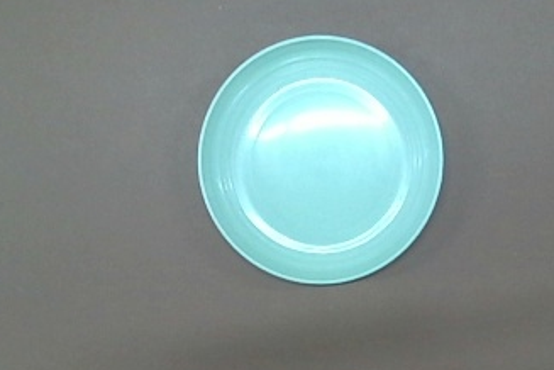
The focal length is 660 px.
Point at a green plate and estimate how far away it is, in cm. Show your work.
Location: (319, 158)
Edges: (234, 72), (407, 246)
Size in the image = √((407 - 234)² + (246 - 72)²) = 245 px
Real size ≈ 19.8 cm
Distance = focal length × real size / size in the image = 660 × 19.8 / 245 = 53.3 cm
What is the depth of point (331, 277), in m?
0.545
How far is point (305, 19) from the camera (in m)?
0.537
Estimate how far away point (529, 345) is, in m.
0.567
